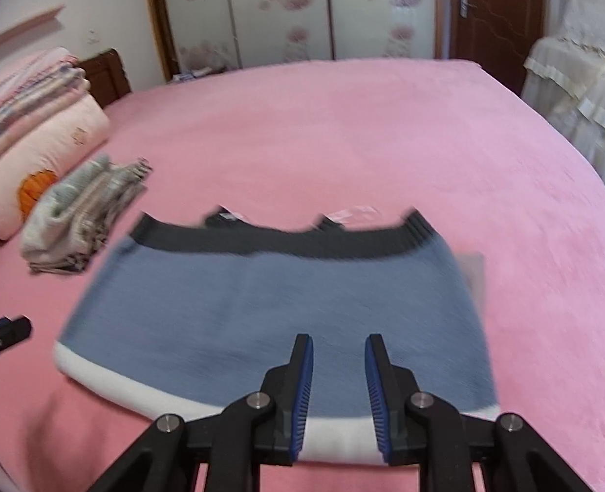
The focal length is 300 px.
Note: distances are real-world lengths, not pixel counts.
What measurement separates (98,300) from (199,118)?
0.698 meters

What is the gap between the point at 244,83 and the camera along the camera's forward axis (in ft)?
3.598

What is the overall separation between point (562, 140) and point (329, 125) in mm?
539

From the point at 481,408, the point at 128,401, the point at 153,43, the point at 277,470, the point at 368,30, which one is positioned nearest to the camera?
the point at 481,408

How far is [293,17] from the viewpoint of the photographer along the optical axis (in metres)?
1.600

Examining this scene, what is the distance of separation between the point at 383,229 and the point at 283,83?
34.51 inches

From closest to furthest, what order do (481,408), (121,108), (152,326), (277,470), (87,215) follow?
(481,408) < (277,470) < (152,326) < (87,215) < (121,108)

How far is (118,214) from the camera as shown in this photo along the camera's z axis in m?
0.492

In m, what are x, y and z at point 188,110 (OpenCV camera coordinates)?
(-0.416, -0.484, 0.945)

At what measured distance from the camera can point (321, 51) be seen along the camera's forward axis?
5.742 feet

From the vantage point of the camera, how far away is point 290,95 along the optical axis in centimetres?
81.9

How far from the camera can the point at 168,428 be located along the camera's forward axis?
63mm

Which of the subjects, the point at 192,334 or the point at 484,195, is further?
the point at 484,195

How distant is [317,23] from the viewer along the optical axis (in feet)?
5.272

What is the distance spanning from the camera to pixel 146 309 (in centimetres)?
28.9

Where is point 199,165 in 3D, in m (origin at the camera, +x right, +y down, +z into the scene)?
(-0.206, -0.160, 0.557)

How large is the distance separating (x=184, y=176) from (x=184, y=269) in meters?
0.281

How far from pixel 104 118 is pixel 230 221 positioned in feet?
3.137

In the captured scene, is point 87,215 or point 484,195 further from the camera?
point 87,215

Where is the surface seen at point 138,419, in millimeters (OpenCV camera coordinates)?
(-166, 163, 224)

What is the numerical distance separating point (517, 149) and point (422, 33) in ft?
5.374

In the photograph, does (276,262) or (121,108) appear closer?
(276,262)

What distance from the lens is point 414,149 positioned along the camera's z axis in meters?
0.471
